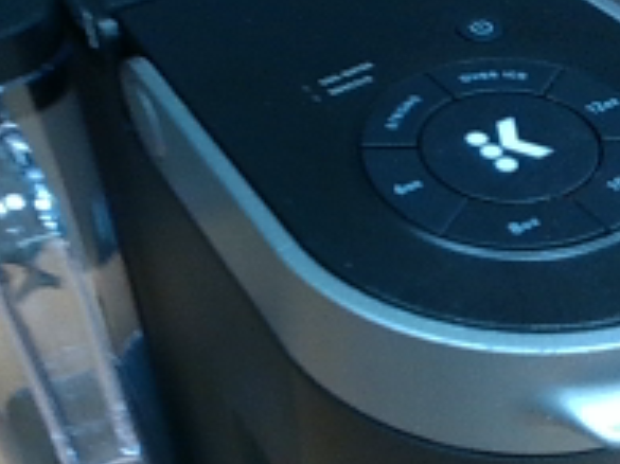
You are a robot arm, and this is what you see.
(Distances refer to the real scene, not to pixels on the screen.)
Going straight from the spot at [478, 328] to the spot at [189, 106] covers ten centimetres.
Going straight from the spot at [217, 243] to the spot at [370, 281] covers six centimetres.
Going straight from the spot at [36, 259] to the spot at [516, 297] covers fourteen centimetres.
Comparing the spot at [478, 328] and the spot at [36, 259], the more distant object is the spot at [36, 259].
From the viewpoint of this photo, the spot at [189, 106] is twenty-four centimetres away.
